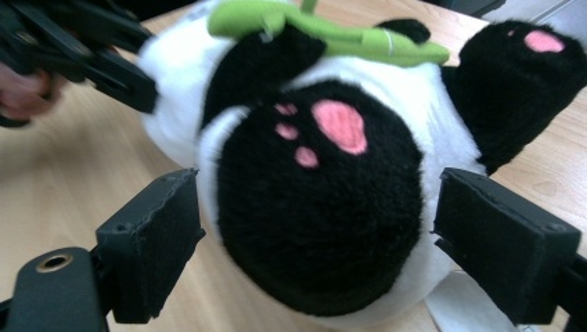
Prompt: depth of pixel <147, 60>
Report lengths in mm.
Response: around 169 mm

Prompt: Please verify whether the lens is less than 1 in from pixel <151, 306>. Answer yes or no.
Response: no

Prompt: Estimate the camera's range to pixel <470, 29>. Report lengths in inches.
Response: around 13.5 in

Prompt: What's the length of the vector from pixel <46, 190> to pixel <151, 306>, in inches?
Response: around 9.9 in

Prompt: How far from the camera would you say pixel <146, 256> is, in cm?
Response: around 6.2 cm

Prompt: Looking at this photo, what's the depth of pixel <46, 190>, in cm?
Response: around 24.7 cm

